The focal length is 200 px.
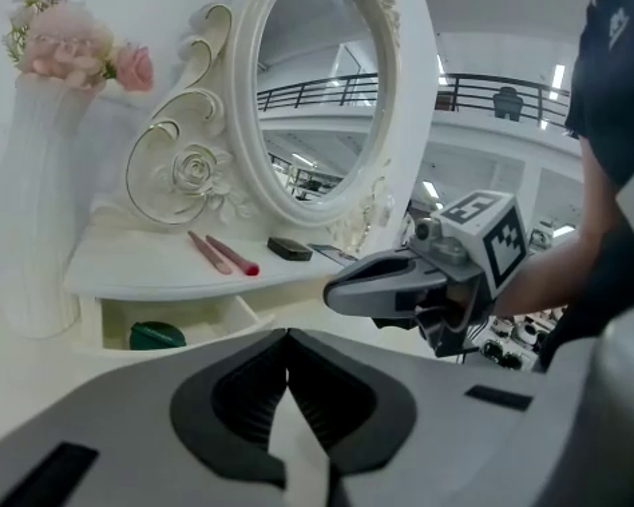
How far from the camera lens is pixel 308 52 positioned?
3.194 meters

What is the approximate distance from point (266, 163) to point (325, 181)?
12.771ft

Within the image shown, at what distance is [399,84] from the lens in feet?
1.610

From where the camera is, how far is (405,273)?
179 millimetres

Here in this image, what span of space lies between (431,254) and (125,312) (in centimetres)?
30.7

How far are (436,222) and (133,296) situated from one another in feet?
0.927

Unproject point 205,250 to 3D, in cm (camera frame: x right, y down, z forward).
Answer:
(-13.8, -0.1, 22.7)

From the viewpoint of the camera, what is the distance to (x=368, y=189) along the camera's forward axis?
59.1 centimetres

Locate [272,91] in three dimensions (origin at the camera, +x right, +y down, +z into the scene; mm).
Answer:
(-951, -3827, 3830)

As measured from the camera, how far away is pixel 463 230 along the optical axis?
16.2 centimetres

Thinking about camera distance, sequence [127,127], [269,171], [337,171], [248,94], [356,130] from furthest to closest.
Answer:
[337,171]
[356,130]
[269,171]
[248,94]
[127,127]

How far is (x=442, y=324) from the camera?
0.612 ft

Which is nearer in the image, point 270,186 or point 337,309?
point 337,309

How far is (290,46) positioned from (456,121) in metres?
3.890

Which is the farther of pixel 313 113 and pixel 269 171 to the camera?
pixel 313 113

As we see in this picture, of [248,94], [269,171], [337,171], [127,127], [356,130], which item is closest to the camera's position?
[127,127]

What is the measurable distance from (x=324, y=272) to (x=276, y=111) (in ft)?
15.528

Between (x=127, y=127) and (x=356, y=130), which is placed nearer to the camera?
(x=127, y=127)

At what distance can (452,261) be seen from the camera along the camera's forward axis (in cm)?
16.7

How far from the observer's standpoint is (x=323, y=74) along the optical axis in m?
3.236

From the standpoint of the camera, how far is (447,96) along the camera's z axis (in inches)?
93.00

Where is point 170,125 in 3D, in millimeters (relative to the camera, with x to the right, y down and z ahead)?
(-174, -155, 176)

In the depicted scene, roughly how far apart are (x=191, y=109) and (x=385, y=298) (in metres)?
0.304
